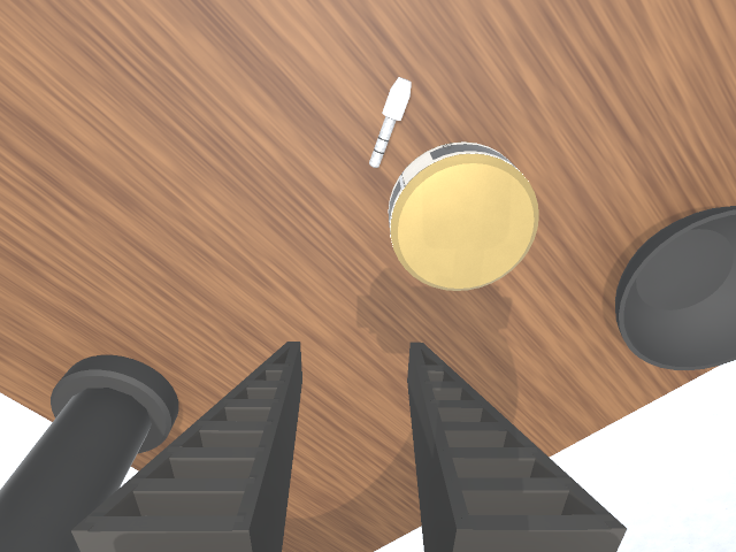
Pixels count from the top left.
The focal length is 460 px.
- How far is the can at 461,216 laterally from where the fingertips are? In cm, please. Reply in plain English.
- 5.8 cm to the right to line up with the can at 461,216.
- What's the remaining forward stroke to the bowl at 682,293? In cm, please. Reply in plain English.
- Roughly 17.1 cm ahead of the tips.
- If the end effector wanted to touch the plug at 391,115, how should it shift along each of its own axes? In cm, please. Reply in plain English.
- 1.9 cm to the right, 3.9 cm up and 16.4 cm forward to reach the plug at 391,115.
